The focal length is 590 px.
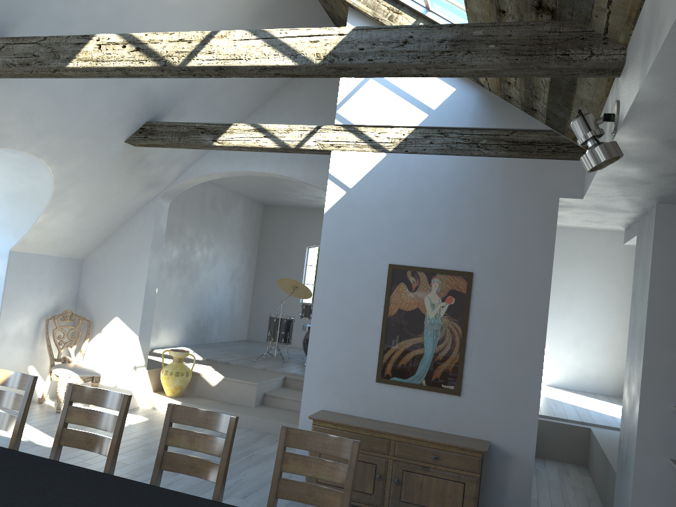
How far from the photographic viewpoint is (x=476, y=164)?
5.07m

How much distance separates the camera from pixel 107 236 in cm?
765

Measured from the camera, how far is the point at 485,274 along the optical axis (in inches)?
195

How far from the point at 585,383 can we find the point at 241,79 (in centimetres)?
804

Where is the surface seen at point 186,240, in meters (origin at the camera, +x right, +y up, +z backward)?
(-2.60, 0.22, -10.06)

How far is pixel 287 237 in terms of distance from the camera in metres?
12.5

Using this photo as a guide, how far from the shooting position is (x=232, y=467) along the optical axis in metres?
5.59

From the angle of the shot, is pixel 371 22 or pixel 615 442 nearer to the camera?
pixel 371 22

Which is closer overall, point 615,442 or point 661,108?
point 661,108

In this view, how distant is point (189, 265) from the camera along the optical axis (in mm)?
10230

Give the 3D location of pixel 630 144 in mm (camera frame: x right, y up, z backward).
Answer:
(1582, 592, -3170)

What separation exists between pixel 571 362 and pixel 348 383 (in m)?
6.84

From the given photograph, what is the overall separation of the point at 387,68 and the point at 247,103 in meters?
3.91

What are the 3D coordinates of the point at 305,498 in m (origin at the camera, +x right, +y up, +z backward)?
(-0.17, -1.34, -3.19)

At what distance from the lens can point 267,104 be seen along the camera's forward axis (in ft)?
23.5

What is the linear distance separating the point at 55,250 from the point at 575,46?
6.39 m

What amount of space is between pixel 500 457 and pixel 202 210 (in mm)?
7232

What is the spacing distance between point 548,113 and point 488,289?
1495 mm

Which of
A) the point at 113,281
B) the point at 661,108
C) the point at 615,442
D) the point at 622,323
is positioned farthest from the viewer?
the point at 622,323

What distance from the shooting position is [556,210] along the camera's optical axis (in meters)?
4.83

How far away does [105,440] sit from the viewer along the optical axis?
3609 mm

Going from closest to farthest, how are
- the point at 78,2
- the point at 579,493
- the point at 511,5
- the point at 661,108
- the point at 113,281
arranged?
1. the point at 661,108
2. the point at 511,5
3. the point at 78,2
4. the point at 579,493
5. the point at 113,281

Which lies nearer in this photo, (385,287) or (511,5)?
(511,5)
